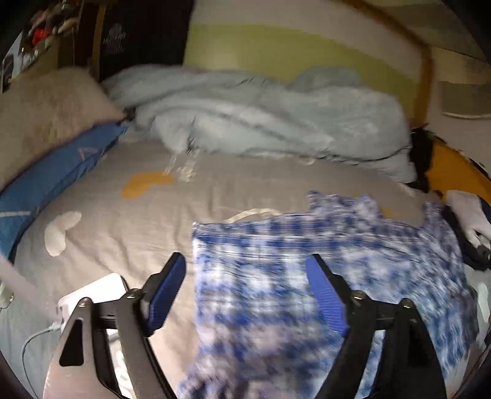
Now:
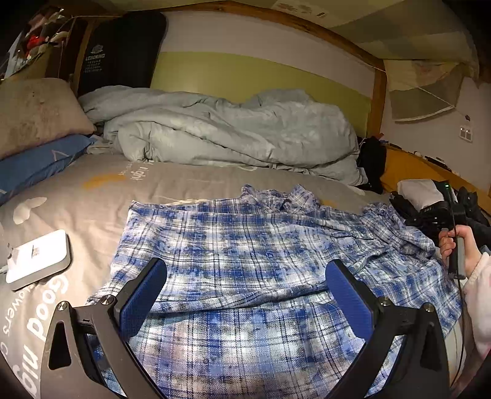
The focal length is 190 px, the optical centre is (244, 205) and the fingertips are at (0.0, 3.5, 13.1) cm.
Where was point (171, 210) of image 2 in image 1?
[242, 235]
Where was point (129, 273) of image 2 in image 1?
[222, 337]
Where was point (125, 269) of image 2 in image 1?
[218, 334]
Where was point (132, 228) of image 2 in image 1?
[205, 270]
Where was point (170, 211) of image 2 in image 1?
[241, 236]
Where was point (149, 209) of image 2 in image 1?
[217, 235]
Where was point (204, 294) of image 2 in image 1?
[298, 346]
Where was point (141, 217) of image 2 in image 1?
[211, 250]
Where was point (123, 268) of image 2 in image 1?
[215, 332]
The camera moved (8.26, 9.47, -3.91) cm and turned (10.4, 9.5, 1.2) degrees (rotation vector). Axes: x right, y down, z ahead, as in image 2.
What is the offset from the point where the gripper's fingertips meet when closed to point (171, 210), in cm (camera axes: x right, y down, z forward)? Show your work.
In image 1: (242, 235)
Lens distortion: small
With the camera's turn undone = (242, 235) rotated by (-10.4, -9.5, -1.2) degrees = (210, 273)
Shift in y = 273 − 210 = 63 px
Pixels from centre = 273 − 205 = 68 px
Depth = (focal length × move down − pixels from centre × move ahead) / shift = (190 × 9.47 − 68 × (-3.91)) / 63 = (1799.3 − (-265.88)) / 63 = 2065.18 / 63 = 32.8 cm
Right of the camera ≈ -13.4 cm
Down from the camera ≈ 1.0 cm
From the fingertips = (right, down, depth) − fingertips = (-13.4, 1.0, 32.8) − (0.0, 3.5, 13.1) = (-13.4, -2.5, 19.7) cm
Between the fingers? no
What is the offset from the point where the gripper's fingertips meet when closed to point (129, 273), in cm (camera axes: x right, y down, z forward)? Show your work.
In image 1: (222, 337)
Lens distortion: too large to triangulate
Depth by eye ≈ 17.3 cm
Right of the camera ≈ -12.9 cm
Down from the camera ≈ 7.6 cm
From the fingertips = (right, down, depth) − fingertips = (-12.9, 7.6, 17.3) − (0.0, 3.5, 13.1) = (-12.9, 4.1, 4.2) cm
Between the fingers? no
